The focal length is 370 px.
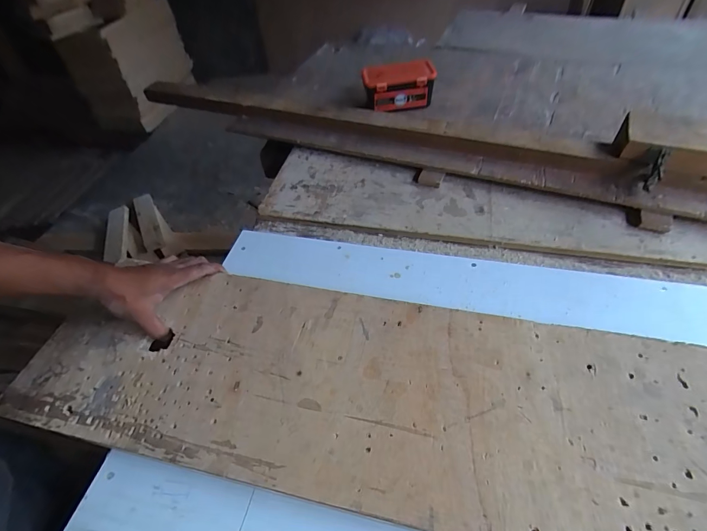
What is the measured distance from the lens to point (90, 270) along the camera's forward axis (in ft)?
1.400

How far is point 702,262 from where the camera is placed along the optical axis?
49.4 centimetres

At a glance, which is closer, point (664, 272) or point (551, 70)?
point (664, 272)

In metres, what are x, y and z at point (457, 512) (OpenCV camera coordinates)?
(0.090, 0.212, 0.317)

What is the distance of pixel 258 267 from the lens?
55.6 centimetres

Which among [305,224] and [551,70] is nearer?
[305,224]

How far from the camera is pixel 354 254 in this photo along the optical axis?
0.550 meters

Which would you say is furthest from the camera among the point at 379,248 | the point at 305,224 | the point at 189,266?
the point at 305,224

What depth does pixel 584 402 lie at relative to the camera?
36.8cm

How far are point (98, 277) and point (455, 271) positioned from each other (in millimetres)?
443

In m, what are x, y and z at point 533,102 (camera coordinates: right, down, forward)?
(0.357, -0.323, 0.731)

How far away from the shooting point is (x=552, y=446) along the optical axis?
34.5 centimetres

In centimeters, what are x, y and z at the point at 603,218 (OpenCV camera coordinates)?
(37.3, -7.0, 55.0)

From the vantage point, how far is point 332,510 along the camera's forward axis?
343mm

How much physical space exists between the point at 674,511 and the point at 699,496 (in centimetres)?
2.9

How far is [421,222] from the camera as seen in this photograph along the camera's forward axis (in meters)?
0.581

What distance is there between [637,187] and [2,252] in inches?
32.08

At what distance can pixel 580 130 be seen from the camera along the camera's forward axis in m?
0.655

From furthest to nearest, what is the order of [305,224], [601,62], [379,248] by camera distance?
[601,62]
[305,224]
[379,248]

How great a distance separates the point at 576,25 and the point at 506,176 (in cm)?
67.7

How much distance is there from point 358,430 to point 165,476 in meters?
0.198

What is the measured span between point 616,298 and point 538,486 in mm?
263

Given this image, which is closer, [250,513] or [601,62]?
[250,513]
